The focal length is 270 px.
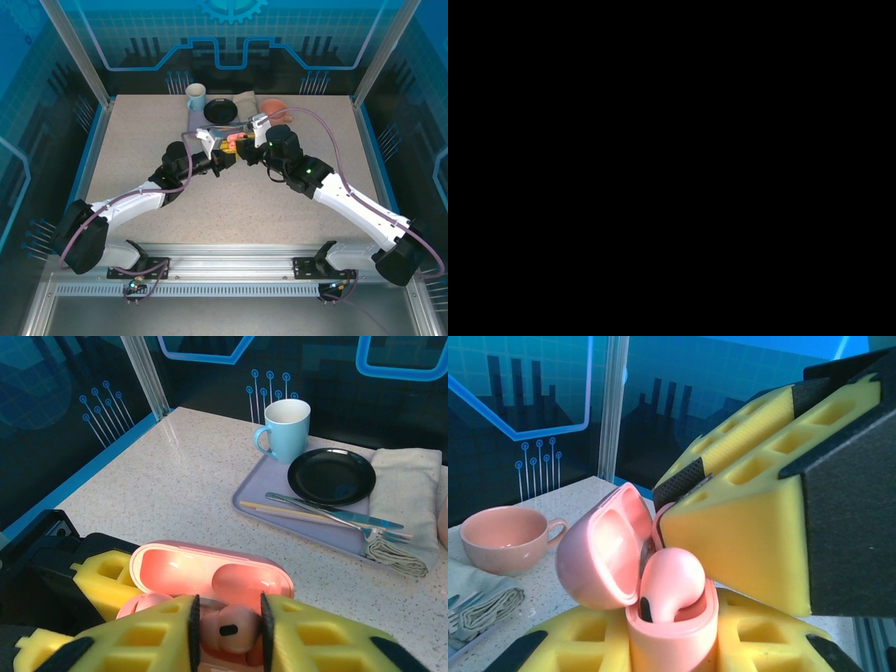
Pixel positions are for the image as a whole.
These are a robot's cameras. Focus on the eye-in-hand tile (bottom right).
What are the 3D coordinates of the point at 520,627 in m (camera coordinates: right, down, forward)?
(-0.200, 0.164, 0.356)

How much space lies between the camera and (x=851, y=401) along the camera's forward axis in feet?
0.200

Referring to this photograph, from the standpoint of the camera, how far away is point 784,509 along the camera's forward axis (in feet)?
0.174

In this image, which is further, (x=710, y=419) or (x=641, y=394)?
(x=641, y=394)

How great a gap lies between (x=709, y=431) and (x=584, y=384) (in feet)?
1.082

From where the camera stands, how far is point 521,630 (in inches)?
13.86

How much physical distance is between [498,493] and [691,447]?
591 mm

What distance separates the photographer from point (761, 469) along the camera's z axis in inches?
2.61

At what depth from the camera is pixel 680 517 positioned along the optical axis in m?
0.070

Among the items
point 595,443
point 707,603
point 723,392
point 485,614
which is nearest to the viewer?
point 707,603

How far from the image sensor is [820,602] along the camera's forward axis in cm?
6.1

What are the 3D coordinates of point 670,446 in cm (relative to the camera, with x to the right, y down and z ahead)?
(-0.5, -15.4, 74.3)

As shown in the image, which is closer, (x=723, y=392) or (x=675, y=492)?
(x=675, y=492)

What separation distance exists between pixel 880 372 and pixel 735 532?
0.051 metres

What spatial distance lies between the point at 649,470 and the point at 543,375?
353 millimetres

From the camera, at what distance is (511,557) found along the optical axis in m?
0.383

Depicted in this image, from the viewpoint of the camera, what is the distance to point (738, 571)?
66 millimetres
